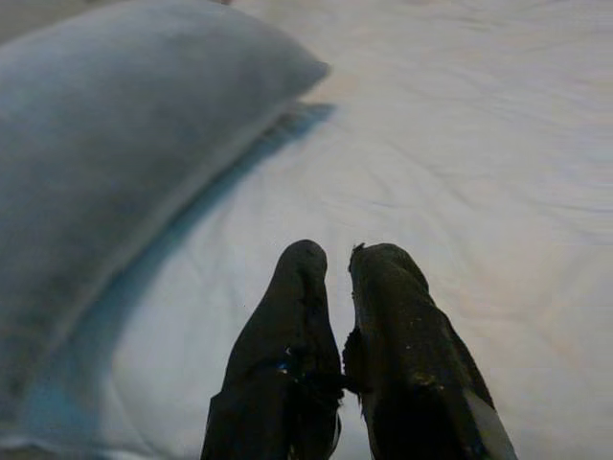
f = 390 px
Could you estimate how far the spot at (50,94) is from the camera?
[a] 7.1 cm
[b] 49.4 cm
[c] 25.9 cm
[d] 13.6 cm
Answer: [c] 25.9 cm
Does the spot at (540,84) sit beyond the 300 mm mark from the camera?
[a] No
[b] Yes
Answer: [b] Yes
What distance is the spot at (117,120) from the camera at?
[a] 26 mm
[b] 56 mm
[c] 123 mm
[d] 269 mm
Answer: [d] 269 mm
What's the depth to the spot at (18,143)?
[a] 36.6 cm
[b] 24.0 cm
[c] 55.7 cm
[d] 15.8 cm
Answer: [b] 24.0 cm
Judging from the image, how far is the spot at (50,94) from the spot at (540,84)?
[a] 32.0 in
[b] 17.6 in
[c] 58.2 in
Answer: [b] 17.6 in
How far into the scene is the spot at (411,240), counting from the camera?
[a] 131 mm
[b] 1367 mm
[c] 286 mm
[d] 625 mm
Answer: [c] 286 mm
